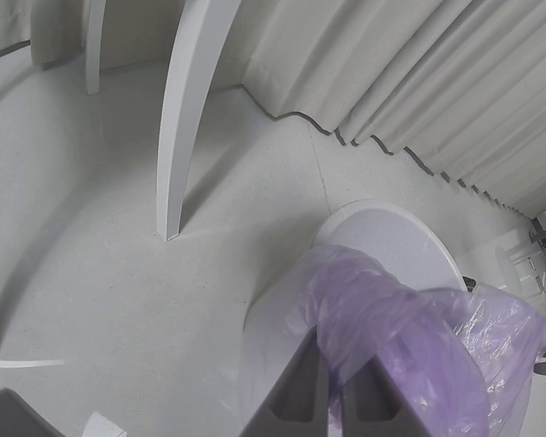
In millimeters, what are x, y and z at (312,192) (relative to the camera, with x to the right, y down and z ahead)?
(89, -59, 550)

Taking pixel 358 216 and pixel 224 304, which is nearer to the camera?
pixel 358 216

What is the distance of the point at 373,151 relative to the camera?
30.71 inches

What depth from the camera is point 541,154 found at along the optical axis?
784 millimetres

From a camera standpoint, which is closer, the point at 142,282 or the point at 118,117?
the point at 142,282

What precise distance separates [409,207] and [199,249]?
648 mm

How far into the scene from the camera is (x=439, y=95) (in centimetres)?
57.6

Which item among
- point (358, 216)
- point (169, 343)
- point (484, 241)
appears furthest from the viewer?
point (484, 241)

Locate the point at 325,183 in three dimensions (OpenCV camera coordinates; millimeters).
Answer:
(130, -89, 587)

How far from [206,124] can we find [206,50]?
40.6 centimetres

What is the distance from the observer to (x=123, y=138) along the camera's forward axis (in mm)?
418

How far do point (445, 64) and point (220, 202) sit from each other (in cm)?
73.2

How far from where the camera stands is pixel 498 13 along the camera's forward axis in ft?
1.051

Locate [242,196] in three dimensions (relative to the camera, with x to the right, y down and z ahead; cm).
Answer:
(-5.9, -4.3, 46.9)

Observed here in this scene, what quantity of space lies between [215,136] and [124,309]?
1.224 feet

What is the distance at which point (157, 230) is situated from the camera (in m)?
0.368

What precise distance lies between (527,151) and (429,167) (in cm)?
66.7

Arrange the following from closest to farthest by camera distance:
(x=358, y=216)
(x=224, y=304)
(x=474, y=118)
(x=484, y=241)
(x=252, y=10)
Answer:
(x=358, y=216)
(x=224, y=304)
(x=252, y=10)
(x=474, y=118)
(x=484, y=241)

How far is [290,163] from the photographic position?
0.570 metres

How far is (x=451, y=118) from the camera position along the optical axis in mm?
675

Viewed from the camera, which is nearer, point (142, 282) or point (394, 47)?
point (142, 282)

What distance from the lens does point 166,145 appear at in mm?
214

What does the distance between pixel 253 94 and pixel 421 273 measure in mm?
576
